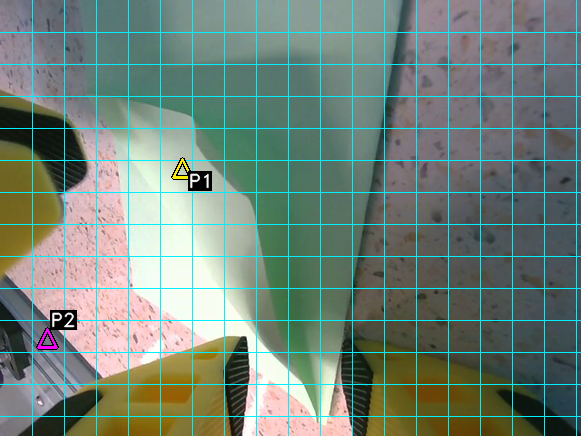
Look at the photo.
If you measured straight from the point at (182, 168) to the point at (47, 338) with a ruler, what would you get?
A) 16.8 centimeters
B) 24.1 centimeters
B
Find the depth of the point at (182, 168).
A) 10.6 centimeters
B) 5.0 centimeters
A
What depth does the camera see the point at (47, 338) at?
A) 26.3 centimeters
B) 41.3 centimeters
A
